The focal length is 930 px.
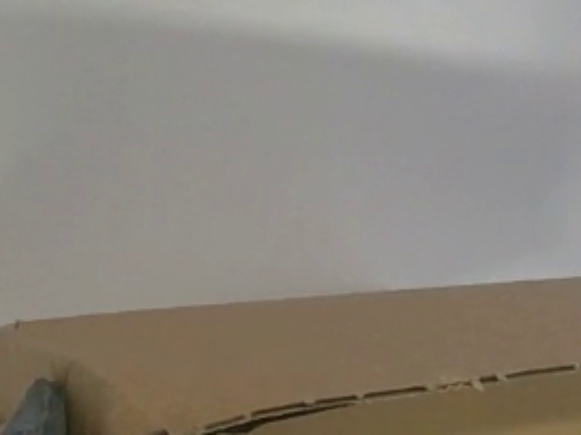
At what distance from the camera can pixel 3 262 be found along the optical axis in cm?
33.4

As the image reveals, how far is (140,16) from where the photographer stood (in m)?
0.374

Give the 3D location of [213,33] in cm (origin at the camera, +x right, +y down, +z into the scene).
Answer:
(-3.4, -7.7, 39.5)

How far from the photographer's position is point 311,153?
1.388 feet

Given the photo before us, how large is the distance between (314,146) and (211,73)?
0.060 meters

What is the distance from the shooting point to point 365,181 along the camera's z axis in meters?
0.442

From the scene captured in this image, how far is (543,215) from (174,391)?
1.357 feet

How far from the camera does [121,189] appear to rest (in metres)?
0.365

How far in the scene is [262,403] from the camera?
12.6 centimetres

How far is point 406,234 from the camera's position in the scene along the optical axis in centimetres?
45.5

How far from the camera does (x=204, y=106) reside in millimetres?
391

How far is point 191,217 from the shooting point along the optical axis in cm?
38.4

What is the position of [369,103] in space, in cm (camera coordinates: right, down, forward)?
(3.4, -5.2, 44.5)

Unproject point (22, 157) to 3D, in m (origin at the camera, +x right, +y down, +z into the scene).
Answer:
(-0.101, -0.023, 0.341)
